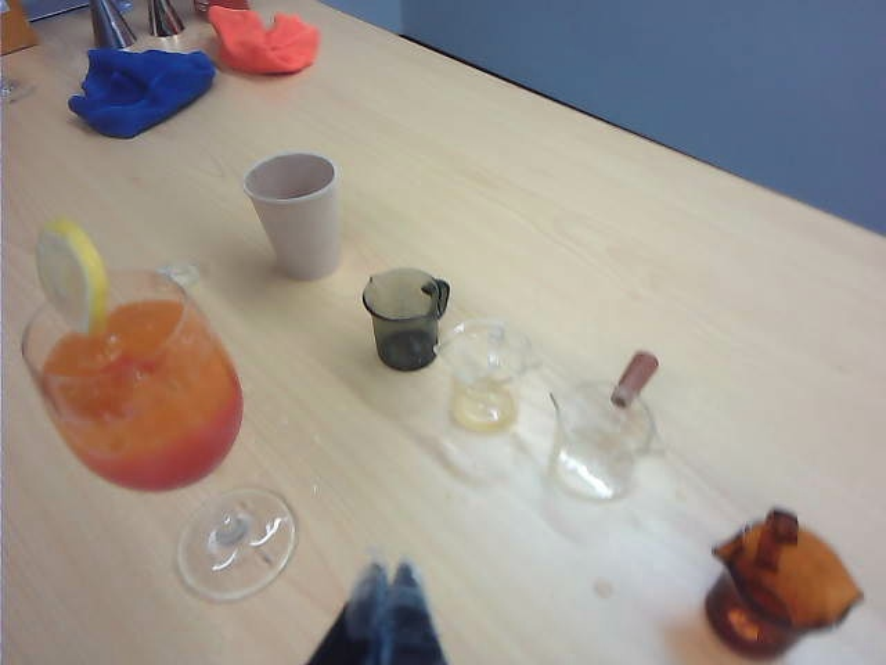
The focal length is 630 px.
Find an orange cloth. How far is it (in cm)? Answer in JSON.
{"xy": [284, 49], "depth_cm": 86.0}
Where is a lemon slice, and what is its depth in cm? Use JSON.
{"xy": [72, 273], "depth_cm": 25.6}
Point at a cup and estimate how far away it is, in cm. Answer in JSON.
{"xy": [306, 245], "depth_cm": 53.7}
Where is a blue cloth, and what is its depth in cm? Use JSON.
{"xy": [133, 90], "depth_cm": 78.4}
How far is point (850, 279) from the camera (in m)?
0.56
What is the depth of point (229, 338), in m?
0.52
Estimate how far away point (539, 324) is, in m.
0.53
